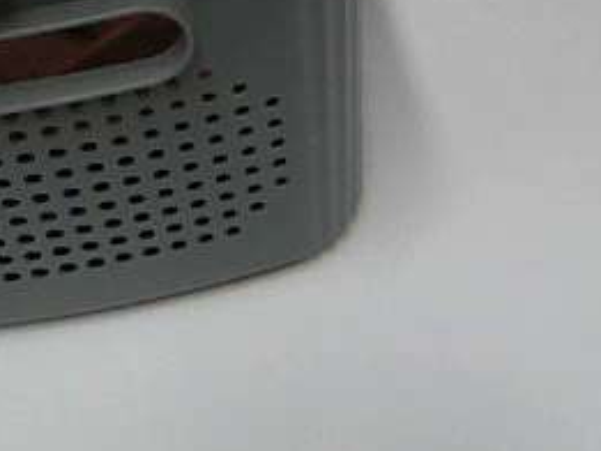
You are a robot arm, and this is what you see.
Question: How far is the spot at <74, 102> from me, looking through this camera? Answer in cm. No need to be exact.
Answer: 34 cm.

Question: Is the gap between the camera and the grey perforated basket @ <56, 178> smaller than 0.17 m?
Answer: Nope.

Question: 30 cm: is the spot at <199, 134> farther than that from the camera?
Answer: Yep.

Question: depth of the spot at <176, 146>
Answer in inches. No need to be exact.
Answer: 15 in.

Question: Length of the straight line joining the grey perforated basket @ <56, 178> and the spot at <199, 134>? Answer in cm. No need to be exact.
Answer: 5 cm.

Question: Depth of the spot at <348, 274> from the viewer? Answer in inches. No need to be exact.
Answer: 18 in.

